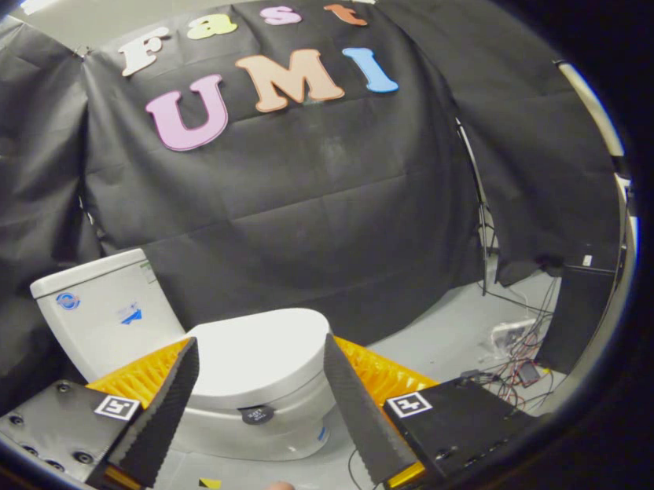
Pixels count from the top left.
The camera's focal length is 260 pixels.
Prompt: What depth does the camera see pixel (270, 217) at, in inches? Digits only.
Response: 32

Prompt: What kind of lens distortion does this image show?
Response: It has a wide fisheye look, with curved lines and dark rounded corners.

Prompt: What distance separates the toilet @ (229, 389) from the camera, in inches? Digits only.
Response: 10

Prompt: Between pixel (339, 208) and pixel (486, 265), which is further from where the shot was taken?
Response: pixel (486, 265)

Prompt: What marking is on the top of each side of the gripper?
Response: Each side has a square black-and-white fiducial marker.

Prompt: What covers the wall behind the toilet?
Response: Dark black sheeting or fabric with visible creases covers it, with colorful letters on it.

